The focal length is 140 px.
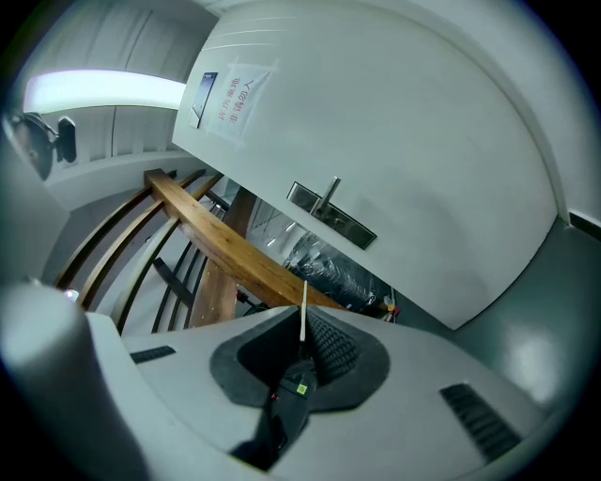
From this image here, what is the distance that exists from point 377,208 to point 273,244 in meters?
3.102

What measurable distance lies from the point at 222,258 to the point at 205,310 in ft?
0.875

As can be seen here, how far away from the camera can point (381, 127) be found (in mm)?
318

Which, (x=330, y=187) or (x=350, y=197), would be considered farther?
(x=350, y=197)

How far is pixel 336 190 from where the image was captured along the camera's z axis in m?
0.445

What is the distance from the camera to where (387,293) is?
3.995 ft

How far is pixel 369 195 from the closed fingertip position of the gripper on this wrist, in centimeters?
42.6

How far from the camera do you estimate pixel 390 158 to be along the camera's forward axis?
1.142 ft

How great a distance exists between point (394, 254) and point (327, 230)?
0.871ft

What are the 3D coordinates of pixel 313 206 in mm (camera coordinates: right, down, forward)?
(39, -114, 488)

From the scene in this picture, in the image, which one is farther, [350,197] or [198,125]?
[198,125]

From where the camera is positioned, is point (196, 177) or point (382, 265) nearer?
point (382, 265)

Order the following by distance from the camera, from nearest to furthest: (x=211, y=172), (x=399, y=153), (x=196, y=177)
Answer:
(x=399, y=153) → (x=196, y=177) → (x=211, y=172)

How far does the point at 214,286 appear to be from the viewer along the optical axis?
642 mm

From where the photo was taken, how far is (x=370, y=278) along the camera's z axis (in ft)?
4.152

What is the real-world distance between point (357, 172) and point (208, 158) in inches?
26.31

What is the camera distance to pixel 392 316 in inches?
40.02

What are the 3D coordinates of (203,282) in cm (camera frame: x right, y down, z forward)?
(-50.4, 22.3, 62.4)

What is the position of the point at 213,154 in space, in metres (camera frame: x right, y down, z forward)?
(-0.409, -0.390, 0.539)

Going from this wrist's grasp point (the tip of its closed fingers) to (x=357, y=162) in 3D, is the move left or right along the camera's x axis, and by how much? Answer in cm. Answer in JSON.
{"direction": "right", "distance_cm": 17.6}

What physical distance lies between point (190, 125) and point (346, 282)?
4.981 feet

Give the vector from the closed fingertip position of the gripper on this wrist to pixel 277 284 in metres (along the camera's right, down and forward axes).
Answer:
(-0.110, 0.164, 0.547)

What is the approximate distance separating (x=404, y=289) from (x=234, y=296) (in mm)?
798

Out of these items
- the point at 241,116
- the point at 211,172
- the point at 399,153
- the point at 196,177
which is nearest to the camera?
the point at 399,153

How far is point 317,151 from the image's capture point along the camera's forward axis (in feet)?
1.351

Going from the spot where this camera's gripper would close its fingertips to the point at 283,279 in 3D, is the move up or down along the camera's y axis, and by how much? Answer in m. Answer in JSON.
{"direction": "down", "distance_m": 0.151}

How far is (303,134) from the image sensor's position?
0.401 meters
